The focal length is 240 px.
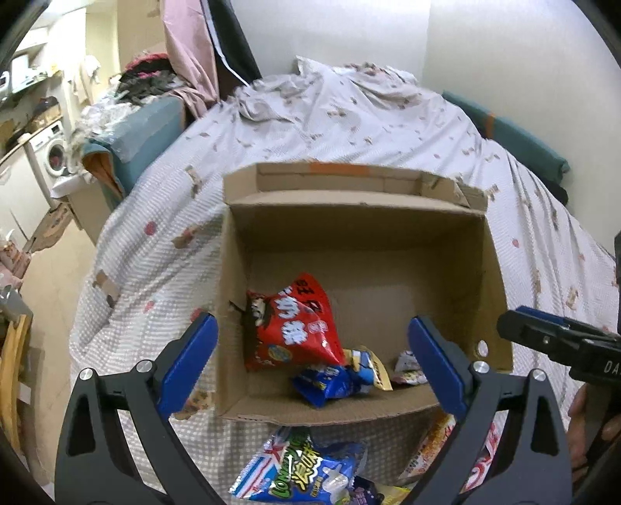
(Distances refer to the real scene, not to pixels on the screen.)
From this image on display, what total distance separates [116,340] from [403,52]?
1.973m

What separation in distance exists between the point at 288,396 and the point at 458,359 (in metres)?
0.200

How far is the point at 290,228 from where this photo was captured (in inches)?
9.72

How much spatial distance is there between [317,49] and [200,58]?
760mm

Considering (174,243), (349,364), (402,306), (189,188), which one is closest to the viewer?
(349,364)

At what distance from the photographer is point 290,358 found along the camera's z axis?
0.207 meters

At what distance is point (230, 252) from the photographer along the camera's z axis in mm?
204

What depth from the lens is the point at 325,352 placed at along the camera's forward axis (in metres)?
0.199

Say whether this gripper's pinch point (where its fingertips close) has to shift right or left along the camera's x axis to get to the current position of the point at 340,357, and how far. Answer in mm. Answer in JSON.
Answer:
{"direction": "right", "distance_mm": 27}

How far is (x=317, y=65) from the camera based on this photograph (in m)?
1.113

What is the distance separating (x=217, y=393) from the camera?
0.464ft

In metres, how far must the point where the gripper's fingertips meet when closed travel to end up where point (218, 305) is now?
0.080

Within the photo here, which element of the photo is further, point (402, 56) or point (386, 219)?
point (402, 56)

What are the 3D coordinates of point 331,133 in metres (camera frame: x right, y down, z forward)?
(0.065, -0.389, 0.737)

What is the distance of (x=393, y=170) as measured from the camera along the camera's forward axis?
0.378 m

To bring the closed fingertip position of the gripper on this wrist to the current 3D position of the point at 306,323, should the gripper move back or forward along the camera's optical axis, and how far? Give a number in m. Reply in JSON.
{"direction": "forward", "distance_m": 0.082}

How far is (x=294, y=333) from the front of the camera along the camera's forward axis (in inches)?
8.16

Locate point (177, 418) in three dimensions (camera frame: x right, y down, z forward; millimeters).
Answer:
(-148, 187, 183)

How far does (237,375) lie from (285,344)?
0.057 m

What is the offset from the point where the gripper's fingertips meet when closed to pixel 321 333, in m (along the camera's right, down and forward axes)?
(0.009, 0.042, 0.077)

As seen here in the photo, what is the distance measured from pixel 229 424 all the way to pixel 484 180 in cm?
74.7

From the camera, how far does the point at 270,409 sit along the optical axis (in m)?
0.169

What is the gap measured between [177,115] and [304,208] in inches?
24.96

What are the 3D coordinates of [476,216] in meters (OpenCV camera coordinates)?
(0.189, -0.037, 0.225)

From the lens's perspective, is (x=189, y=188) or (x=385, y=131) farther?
(x=385, y=131)

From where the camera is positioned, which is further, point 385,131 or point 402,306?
point 385,131

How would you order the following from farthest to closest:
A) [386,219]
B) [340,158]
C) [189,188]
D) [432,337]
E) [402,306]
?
1. [340,158]
2. [189,188]
3. [402,306]
4. [386,219]
5. [432,337]
